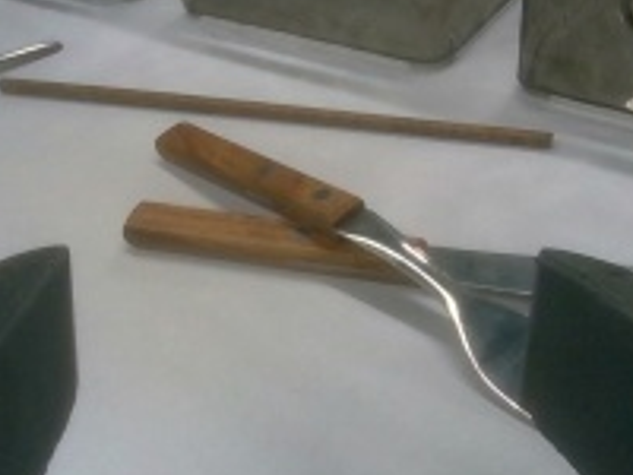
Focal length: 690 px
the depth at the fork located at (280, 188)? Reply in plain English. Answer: Roughly 213 mm from the viewpoint.
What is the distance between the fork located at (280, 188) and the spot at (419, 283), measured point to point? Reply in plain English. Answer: Somewhere around 52 mm.
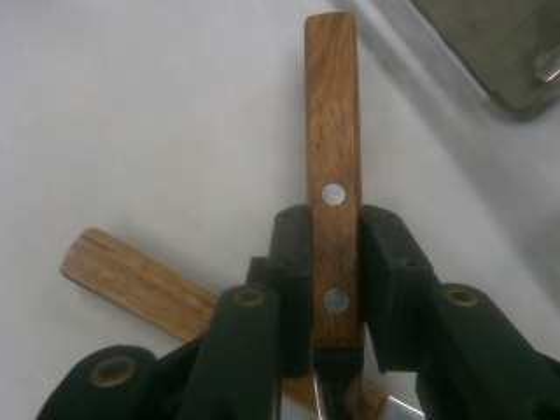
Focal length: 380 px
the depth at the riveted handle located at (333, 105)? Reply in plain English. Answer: Roughly 89 mm from the viewpoint.
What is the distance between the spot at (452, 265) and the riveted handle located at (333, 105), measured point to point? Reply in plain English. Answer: Somewhere around 64 mm.
